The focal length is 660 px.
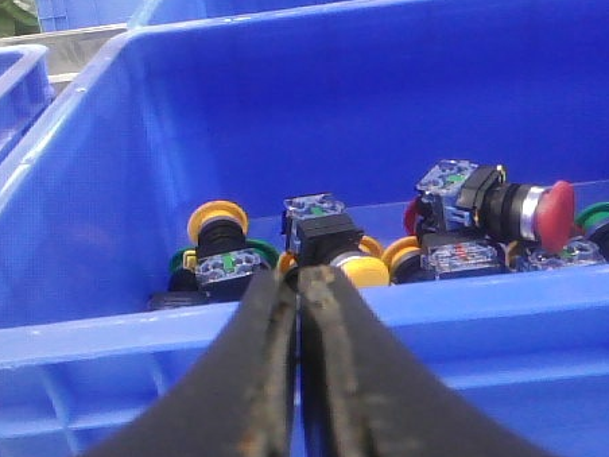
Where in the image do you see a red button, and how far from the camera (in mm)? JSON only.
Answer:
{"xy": [553, 213], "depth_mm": 346}

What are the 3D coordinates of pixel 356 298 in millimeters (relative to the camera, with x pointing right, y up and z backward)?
(8, -11, -105)

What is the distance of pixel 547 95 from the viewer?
0.468 meters

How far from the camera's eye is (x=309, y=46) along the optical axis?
444mm

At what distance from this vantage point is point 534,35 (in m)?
0.444

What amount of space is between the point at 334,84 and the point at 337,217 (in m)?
0.115

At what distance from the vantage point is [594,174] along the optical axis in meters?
0.503

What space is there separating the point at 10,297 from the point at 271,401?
0.634 feet

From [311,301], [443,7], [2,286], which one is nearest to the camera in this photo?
[311,301]

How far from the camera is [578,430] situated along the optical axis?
20.4 centimetres

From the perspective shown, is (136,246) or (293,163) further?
(293,163)

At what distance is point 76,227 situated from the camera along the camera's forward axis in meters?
0.312

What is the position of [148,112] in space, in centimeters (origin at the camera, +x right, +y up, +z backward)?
(-10.8, 8.0, -45.1)

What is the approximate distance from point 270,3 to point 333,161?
1.106 feet

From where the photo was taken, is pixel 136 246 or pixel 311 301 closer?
pixel 311 301

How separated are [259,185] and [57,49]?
0.766 metres

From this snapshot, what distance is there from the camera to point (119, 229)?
37.4cm

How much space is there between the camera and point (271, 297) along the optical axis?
108mm
